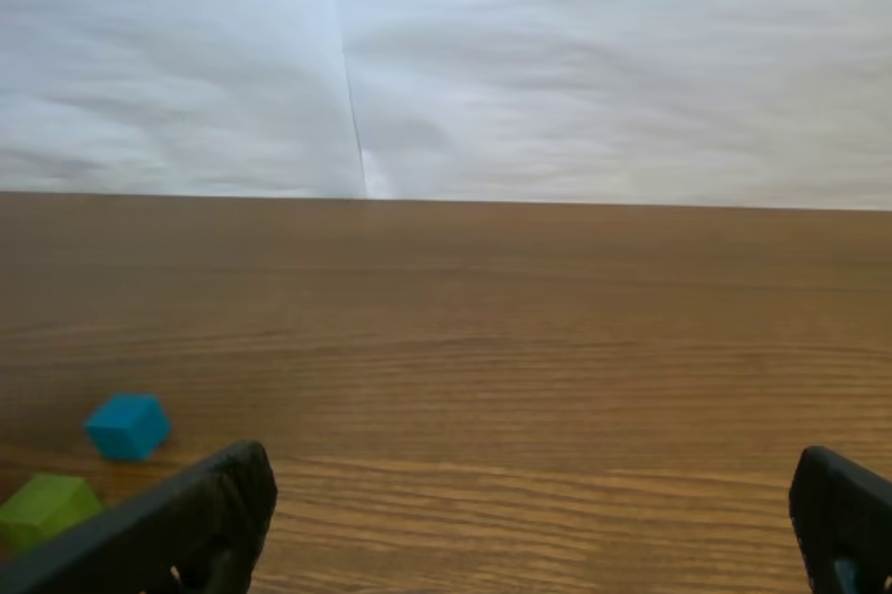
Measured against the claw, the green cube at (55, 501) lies left.
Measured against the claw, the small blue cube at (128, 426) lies left.
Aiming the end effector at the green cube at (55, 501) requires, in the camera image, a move down.
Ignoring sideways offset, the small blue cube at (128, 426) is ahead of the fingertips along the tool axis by 16.0 centimetres.
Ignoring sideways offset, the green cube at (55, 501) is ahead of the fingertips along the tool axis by 10.7 centimetres.
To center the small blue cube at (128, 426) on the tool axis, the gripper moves 23.0 centimetres to the left and 13.2 centimetres down.
